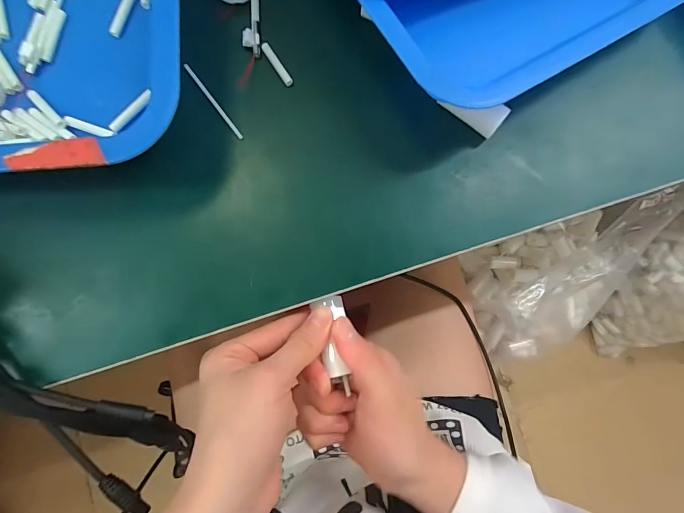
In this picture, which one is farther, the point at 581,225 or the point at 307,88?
the point at 581,225

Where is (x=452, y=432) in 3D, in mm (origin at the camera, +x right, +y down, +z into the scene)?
(110, 174, 379)

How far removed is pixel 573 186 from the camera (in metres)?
0.244

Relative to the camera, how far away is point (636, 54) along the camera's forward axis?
25.5 cm

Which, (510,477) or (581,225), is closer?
(510,477)

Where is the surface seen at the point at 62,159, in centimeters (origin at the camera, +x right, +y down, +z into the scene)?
(-13.5, -4.7, 18.6)

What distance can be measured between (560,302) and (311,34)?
0.537 m

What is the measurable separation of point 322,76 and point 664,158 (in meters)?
0.229

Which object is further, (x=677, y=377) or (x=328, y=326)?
(x=677, y=377)

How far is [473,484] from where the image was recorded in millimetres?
230

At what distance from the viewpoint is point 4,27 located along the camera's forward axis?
0.225 meters

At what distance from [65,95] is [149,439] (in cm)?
22.0

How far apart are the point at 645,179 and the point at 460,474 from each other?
220 mm

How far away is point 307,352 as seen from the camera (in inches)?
8.46

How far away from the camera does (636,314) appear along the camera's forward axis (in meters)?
0.820

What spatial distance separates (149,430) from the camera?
0.256 m

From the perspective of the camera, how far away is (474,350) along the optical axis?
0.453m

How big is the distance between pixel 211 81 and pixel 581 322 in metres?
0.635

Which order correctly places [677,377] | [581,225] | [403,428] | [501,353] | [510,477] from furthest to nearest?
[677,377] > [501,353] > [581,225] > [510,477] > [403,428]

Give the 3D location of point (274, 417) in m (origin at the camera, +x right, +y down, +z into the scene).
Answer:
(-0.034, 0.080, 0.191)

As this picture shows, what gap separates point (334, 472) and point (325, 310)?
17.1 cm

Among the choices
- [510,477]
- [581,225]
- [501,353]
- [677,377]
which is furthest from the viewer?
[677,377]

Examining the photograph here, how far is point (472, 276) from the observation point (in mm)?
592
